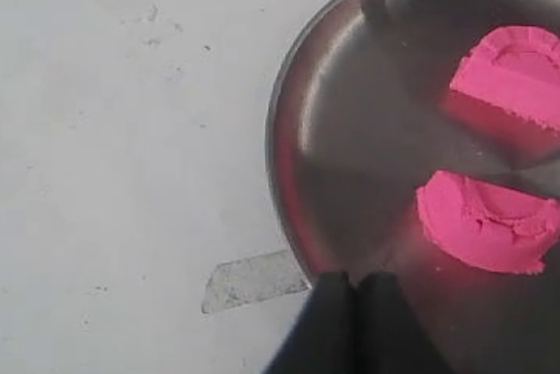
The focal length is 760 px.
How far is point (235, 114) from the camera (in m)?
0.38
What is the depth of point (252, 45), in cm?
39.9
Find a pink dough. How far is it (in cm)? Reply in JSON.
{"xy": [495, 228], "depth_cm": 33.6}
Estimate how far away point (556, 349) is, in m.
0.34
